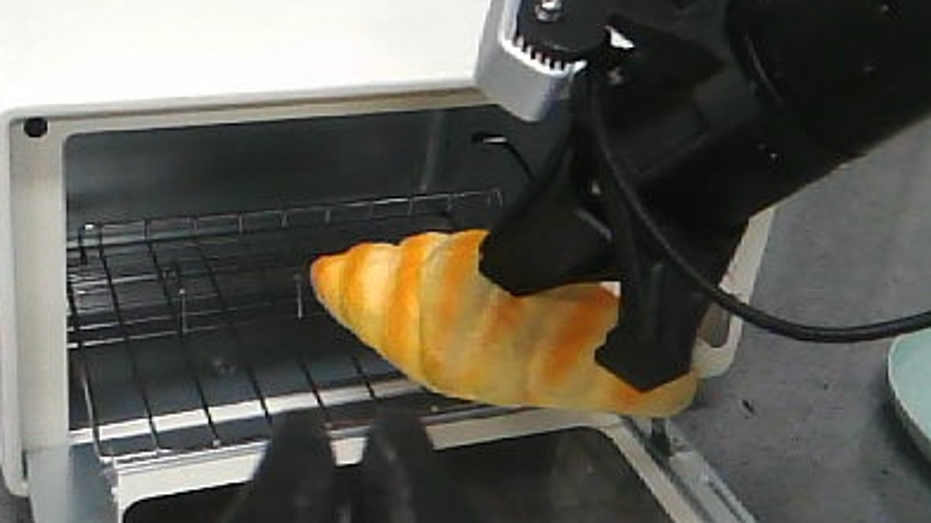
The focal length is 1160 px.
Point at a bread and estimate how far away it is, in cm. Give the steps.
Location: (415, 299)
Opposite edges: (338, 256), (675, 411)
Size in the image = √((675 − 338)² + (411 − 256)²) = 371 px
True size ≈ 14.4 cm
Depth = focal length × true size / size in the image = 1160 × 14.4 / 371 = 45.0 cm
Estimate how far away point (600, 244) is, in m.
0.362
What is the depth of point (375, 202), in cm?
67.0
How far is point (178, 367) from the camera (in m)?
0.544
